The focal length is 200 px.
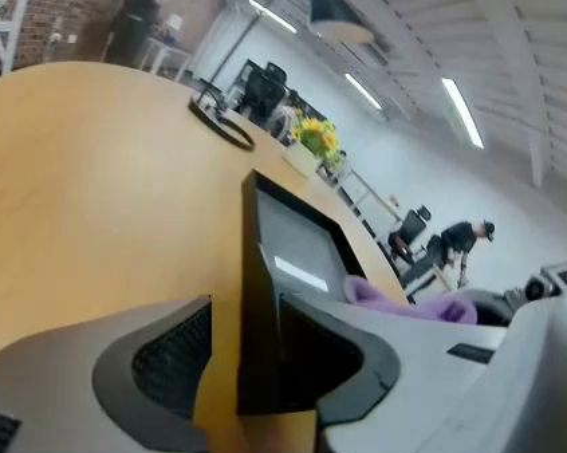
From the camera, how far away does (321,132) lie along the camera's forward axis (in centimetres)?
57.6

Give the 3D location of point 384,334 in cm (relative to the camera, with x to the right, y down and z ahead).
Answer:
(3.7, 4.0, 7.0)

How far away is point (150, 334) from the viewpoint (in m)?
0.063

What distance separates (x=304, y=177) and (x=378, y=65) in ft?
14.334

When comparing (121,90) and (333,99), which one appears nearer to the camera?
(121,90)

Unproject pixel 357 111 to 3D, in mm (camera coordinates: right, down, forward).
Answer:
(2067, -2965, 4817)

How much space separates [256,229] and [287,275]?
0.072 meters

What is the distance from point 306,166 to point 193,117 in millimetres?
380

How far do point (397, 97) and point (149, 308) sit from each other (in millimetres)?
5405

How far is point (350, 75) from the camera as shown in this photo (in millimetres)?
4224

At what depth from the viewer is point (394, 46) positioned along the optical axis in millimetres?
2393

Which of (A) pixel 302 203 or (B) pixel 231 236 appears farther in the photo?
(A) pixel 302 203

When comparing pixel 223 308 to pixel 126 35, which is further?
pixel 126 35

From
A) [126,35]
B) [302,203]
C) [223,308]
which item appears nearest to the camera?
[223,308]

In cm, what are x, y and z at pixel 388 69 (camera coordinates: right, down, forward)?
(229.7, -308.9, 325.7)

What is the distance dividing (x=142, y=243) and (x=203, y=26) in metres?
5.565

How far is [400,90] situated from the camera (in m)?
3.693

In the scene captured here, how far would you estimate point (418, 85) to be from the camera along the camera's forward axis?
9.831ft

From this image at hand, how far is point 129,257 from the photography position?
0.424ft

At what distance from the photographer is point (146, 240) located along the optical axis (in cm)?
14.8

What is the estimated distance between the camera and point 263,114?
1.936 m

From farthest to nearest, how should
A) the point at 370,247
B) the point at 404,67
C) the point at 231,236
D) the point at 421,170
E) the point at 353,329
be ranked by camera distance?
the point at 421,170 > the point at 404,67 > the point at 370,247 > the point at 231,236 > the point at 353,329

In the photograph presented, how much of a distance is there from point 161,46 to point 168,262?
8.671 feet
